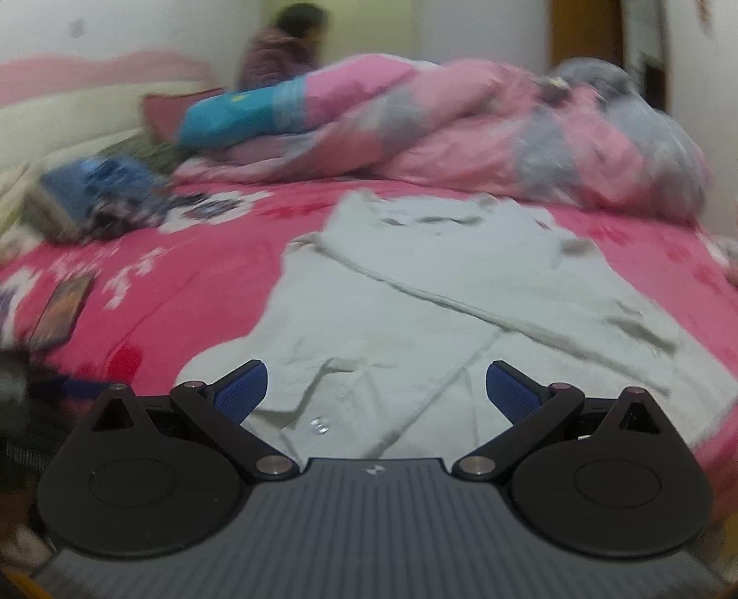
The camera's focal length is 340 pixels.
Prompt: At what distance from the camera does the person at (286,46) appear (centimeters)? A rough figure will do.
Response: 104 cm.

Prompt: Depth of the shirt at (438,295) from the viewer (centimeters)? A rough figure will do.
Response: 33 cm.

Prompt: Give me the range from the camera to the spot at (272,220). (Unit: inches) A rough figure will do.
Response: 23 in.

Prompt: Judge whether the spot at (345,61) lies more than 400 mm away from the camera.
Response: Yes.

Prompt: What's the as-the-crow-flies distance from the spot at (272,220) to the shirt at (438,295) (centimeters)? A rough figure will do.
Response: 37 cm.

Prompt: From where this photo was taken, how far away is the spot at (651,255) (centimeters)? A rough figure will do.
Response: 45 cm.

